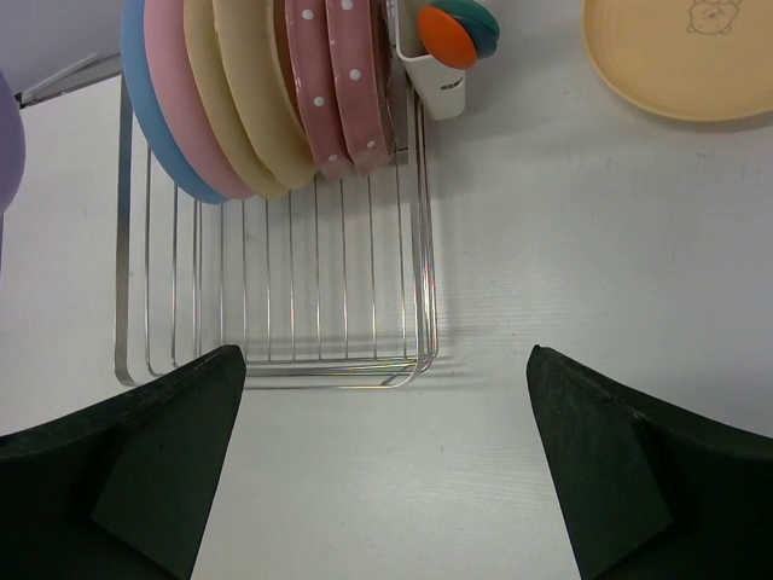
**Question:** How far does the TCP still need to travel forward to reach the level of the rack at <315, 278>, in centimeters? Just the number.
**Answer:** 24.5

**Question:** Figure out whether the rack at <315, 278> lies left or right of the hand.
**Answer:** left

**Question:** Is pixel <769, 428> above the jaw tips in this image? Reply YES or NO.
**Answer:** NO

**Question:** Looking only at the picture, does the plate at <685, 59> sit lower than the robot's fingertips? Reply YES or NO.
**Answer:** NO

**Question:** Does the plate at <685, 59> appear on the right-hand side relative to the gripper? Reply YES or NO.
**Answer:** YES

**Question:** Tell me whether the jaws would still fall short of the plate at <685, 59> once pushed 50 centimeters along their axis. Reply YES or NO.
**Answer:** NO

